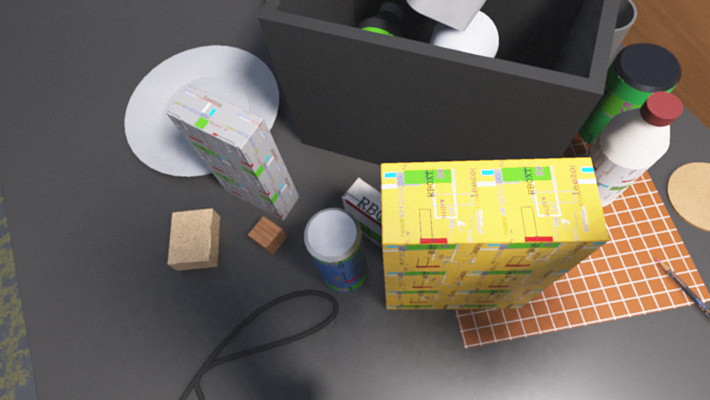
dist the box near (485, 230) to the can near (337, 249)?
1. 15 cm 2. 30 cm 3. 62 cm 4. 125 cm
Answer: 1. 15 cm
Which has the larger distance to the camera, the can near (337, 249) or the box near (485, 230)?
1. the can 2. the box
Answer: 1. the can
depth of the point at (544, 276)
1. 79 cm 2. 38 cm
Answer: 2. 38 cm
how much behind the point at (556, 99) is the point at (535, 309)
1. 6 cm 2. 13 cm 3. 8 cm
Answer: 2. 13 cm
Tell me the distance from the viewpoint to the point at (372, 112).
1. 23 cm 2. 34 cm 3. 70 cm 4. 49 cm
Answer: 4. 49 cm
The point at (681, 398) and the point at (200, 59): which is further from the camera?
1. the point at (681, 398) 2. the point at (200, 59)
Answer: 2. the point at (200, 59)
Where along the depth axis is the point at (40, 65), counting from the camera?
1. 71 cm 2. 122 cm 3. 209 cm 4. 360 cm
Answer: 1. 71 cm
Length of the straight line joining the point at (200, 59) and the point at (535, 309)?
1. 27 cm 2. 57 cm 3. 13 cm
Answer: 2. 57 cm
